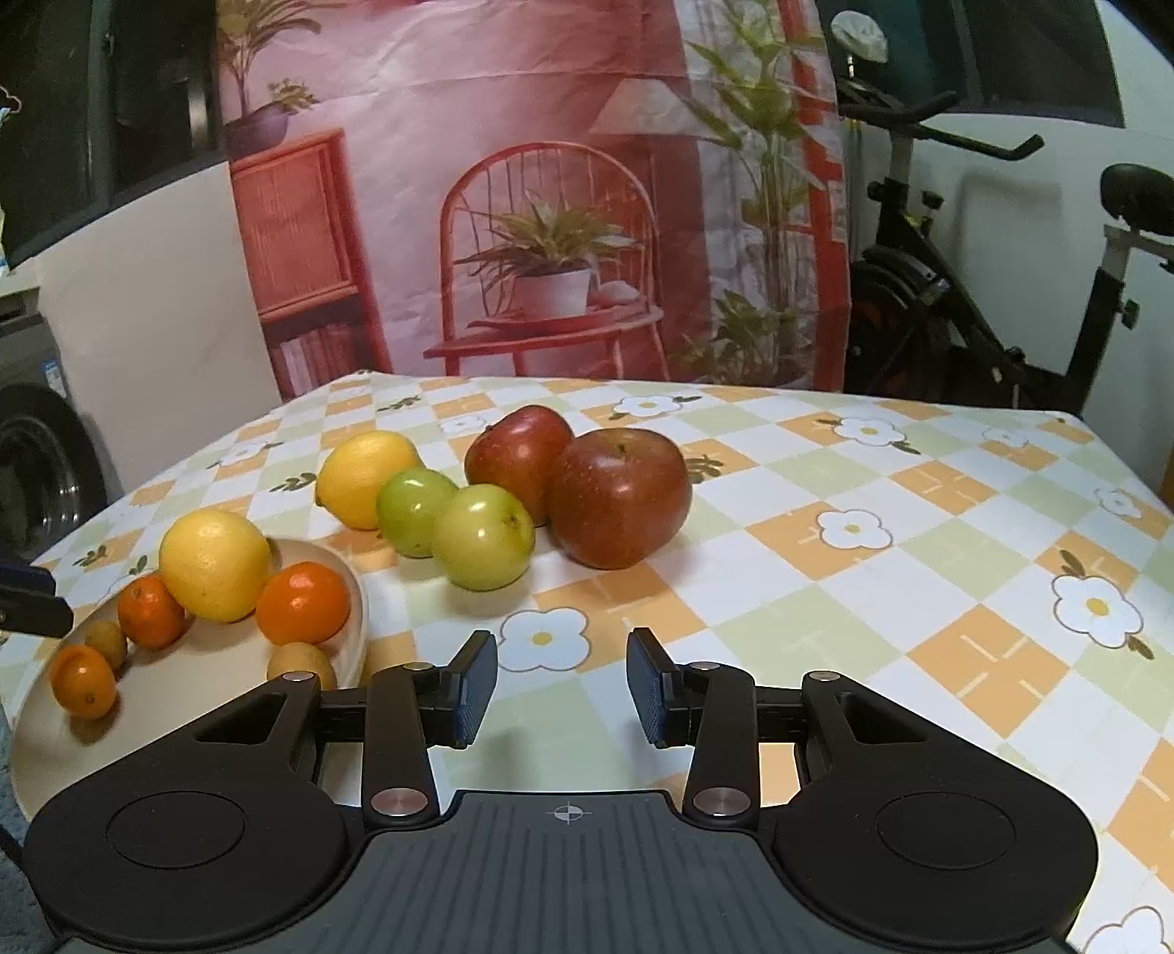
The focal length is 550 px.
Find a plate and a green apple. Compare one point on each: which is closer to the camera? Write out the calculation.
Plate: at (169, 687), depth: about 19.8 cm
Green apple: at (483, 541), depth: about 22.7 cm
Compare the depths: 19.8 < 22.7
Closer to the camera: plate
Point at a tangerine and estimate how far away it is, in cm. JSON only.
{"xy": [303, 604], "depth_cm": 19.9}
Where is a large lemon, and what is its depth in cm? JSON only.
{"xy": [213, 558], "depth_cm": 21.5}
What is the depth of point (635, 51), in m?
0.74
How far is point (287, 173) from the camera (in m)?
0.70
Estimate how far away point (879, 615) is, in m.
0.19
